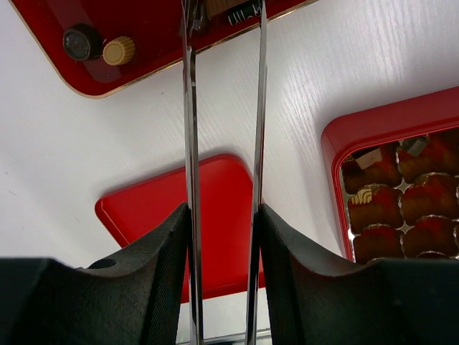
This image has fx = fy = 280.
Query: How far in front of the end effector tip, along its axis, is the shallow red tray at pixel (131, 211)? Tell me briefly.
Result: The shallow red tray at pixel (131, 211): 95 millimeters.
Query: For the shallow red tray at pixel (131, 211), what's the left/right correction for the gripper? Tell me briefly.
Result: Approximately 110 millimeters left.
